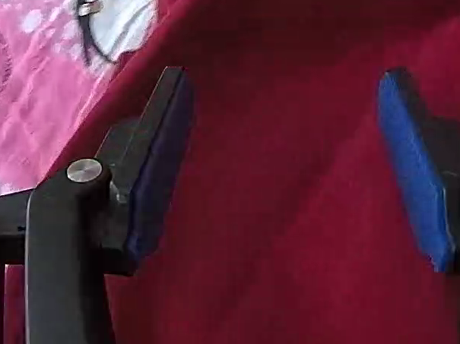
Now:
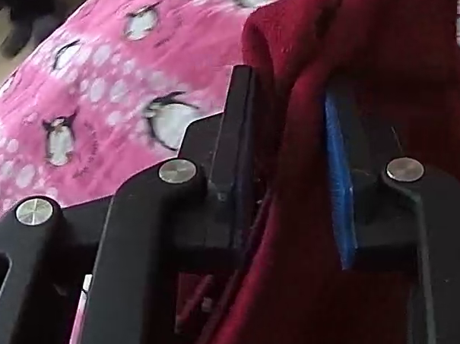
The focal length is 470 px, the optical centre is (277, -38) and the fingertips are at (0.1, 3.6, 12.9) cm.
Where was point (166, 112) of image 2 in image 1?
[107, 6]
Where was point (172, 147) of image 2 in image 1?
[114, 60]
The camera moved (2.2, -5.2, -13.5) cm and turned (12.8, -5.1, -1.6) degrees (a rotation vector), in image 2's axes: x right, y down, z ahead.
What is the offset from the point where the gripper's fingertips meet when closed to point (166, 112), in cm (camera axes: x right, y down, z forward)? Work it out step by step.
Match in image 1: (107, 6)
Lens distortion: large, but it has little effect on this depth
With the camera's turn undone = (107, 6) rotated by (-12.8, 5.1, 1.6) degrees = (144, 109)
Shift in x = 144 - 166 = -22 px
Pixels from centre = 144 - 277 = -133 px
Depth = (focal length * move right - pixels from centre * move ahead) / shift = (470 * 2.2 - (-133) * (-13.5)) / (-22) = (1034 - 1795.5) / (-22) = -761.5 / (-22) = 34.6 cm
Right of the camera: about -8.7 cm
Down from the camera: about 11.8 cm
From the fingertips = (right, down, depth) - fingertips = (-8.7, 11.8, 34.6) - (0.1, 3.6, 12.9) = (-8.8, 8.2, 21.7) cm
Between the fingers? no
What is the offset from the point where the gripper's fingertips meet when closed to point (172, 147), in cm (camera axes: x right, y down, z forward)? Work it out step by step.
Match in image 1: (114, 60)
Lens distortion: too large to triangulate
Estimated depth: about 33.2 cm
Right of the camera: about -8.0 cm
Down from the camera: about 14.2 cm
From the fingertips = (right, down, depth) - fingertips = (-8.0, 14.2, 33.2) - (0.1, 3.6, 12.9) = (-8.1, 10.6, 20.3) cm
Between the fingers? no
